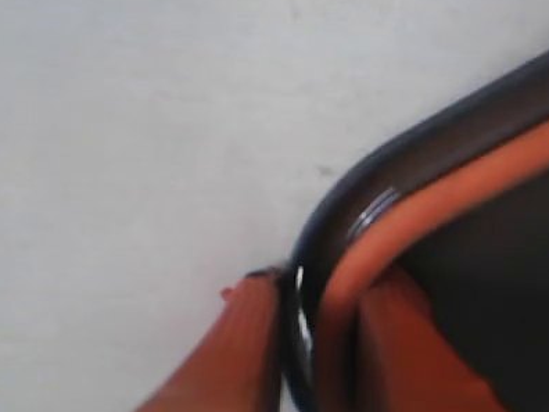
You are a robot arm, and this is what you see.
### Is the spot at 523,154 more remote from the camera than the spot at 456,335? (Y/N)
N

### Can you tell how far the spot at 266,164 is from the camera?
11.3 cm

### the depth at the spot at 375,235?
10.1 cm

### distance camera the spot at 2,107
10.8 cm

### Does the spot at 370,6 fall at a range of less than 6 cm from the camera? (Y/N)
N

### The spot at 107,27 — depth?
10.3 cm

